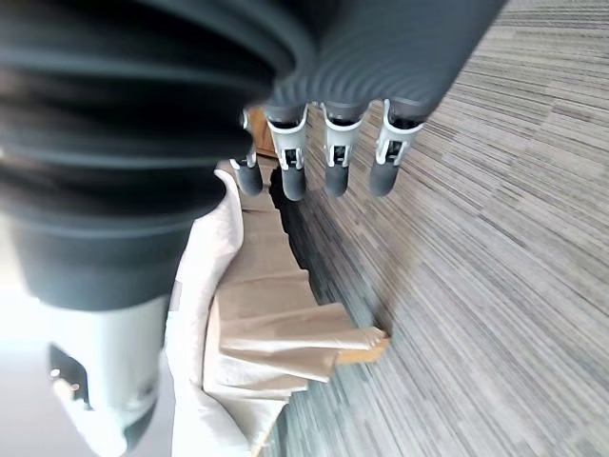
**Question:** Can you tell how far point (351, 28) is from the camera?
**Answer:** 6.0cm

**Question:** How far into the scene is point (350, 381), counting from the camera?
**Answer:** 116.1cm

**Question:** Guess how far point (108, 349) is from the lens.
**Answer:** 7.9cm

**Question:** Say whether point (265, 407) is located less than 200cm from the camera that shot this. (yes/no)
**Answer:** Yes

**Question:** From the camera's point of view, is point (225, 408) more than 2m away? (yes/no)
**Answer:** No

